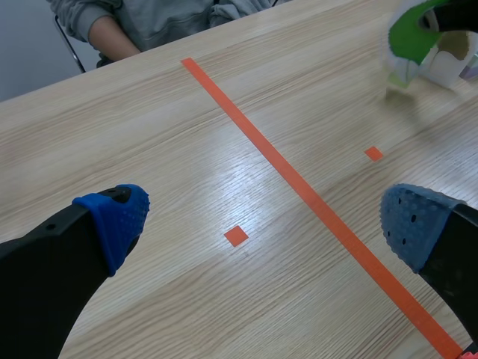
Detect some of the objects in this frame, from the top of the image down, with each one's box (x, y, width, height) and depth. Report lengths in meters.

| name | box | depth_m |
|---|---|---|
| orange tape strip | [181, 58, 281, 301] | 0.268 |
| orange tape square | [364, 147, 19, 15] | 0.383 |
| orange tape square | [225, 226, 24, 21] | 0.327 |

